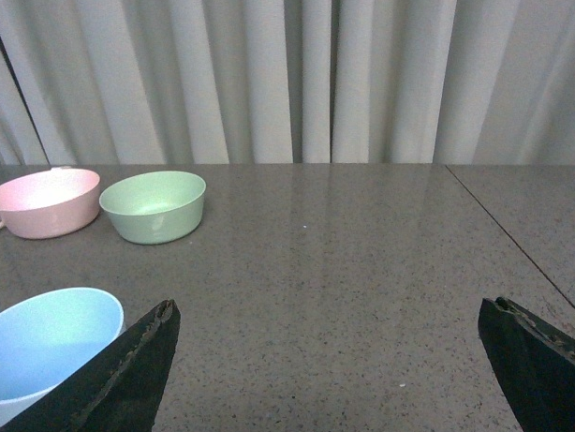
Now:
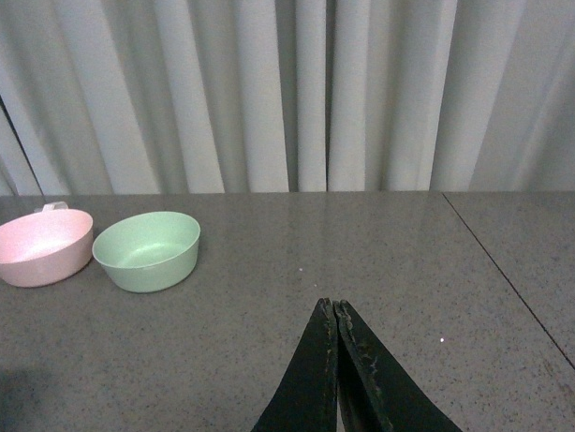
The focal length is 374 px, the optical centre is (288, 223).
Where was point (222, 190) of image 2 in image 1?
[227, 161]
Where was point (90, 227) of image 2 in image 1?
[97, 182]
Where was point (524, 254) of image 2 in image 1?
[527, 216]
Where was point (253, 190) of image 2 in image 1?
[257, 161]
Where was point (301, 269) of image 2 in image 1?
[305, 226]
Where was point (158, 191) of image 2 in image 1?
[163, 161]
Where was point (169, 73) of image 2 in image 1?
[176, 40]
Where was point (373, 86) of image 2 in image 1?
[377, 56]
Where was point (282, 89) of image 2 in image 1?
[287, 58]
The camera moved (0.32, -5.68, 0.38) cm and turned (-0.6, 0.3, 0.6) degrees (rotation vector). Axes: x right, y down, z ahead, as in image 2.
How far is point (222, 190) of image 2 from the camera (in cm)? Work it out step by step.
In image 1: (227, 161)
Lens distortion: small
Corrected for the turn = (227, 161) rotated by (0.6, -0.3, -0.6) degrees = (224, 158)
Parallax in y = 158 - 190 = -32 px
Pixels from centre = 158 - 223 = -65 px
Depth = (focal length * move down - pixels from centre * move ahead) / parallax = (374 * (-5.68) - (-65) * 0.38) / (-32) = (-2124.32 - (-24.7)) / (-32) = -2099.62 / (-32) = 65.6 cm
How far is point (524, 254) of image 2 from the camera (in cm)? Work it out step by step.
In image 1: (527, 216)
Lens distortion: small
Corrected for the turn = (527, 216) rotated by (0.6, -0.3, -0.6) degrees = (524, 210)
Parallax in y = 210 - 254 = -44 px
Pixels from centre = 210 - 223 = -13 px
Depth = (focal length * move down - pixels from centre * move ahead) / parallax = (374 * (-5.68) - (-13) * 0.38) / (-44) = (-2124.32 - (-4.94)) / (-44) = -2119.38 / (-44) = 48.2 cm
